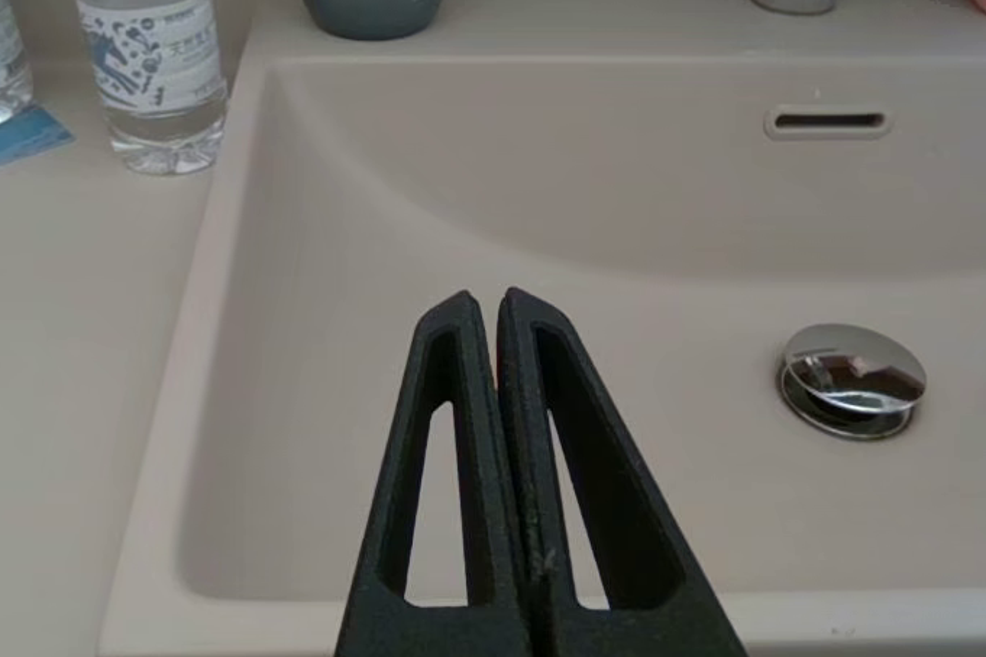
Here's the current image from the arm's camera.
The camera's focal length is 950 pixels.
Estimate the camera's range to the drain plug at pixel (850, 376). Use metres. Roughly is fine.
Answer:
It's roughly 0.45 m from the lens.
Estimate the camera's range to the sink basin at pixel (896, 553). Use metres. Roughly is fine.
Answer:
It's roughly 0.38 m from the lens.
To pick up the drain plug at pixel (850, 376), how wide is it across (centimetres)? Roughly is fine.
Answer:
Around 6 cm across.
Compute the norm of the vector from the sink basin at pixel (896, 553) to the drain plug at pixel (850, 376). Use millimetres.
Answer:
97 mm or so.
